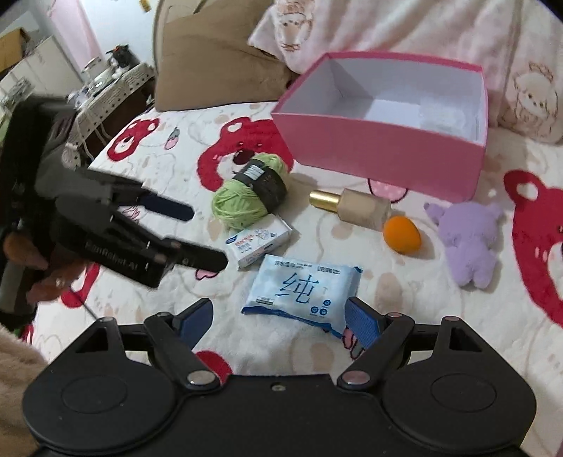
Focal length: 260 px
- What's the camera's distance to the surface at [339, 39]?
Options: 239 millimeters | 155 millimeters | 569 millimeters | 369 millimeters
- 369 millimeters
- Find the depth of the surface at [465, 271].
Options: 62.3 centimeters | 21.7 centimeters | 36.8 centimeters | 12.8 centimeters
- 21.7 centimeters
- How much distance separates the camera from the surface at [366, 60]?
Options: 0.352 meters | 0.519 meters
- 0.352 meters
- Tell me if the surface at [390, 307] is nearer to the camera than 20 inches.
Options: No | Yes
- Yes
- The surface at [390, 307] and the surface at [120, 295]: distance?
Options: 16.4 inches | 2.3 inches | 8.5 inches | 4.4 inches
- 16.4 inches
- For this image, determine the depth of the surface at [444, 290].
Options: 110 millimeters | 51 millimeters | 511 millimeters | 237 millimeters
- 237 millimeters
